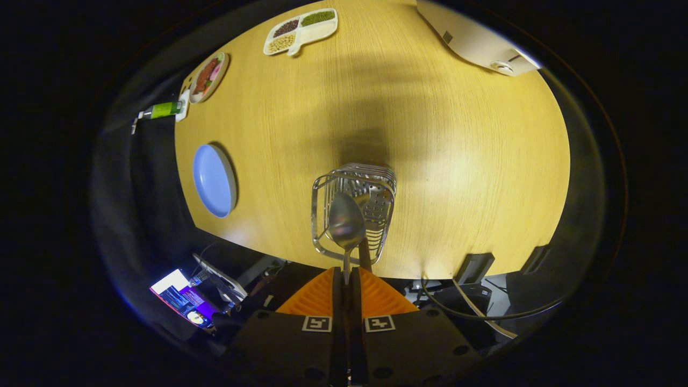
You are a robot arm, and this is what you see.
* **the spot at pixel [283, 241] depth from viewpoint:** 0.360 metres
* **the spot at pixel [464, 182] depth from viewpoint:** 0.202 metres
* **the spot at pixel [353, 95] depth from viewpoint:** 0.201 metres
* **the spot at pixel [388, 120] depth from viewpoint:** 0.203 metres
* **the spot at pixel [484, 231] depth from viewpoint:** 0.217 metres
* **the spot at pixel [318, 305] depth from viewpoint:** 0.083 metres
